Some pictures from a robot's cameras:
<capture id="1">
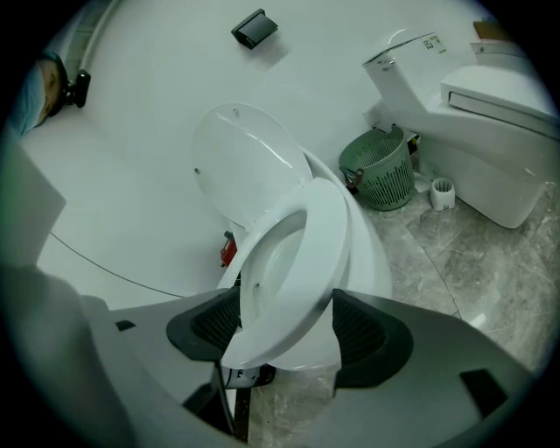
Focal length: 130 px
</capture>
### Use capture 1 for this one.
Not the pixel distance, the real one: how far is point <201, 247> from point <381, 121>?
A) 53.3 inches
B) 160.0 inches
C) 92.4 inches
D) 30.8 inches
A

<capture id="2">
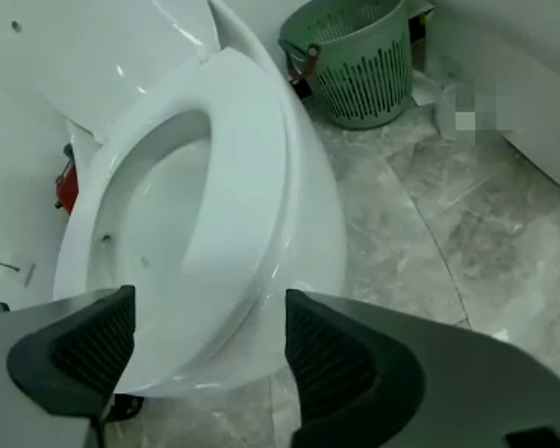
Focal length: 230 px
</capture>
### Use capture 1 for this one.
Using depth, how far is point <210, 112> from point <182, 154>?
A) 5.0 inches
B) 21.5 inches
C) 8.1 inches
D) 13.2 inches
B

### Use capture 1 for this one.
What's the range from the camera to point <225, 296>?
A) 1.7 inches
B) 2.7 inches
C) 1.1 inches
B

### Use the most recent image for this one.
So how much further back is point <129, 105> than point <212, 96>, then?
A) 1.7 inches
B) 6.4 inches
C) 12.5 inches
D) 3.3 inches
D

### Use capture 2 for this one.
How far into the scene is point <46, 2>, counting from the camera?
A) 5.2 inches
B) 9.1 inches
A

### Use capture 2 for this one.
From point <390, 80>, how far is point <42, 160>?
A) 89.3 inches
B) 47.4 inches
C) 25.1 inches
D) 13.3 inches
B

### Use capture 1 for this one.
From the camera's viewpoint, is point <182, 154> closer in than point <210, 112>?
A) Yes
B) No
B

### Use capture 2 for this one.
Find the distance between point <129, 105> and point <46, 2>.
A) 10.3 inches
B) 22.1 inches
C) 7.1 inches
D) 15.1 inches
A

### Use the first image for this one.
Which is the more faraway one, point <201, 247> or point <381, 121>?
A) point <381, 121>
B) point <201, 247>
B

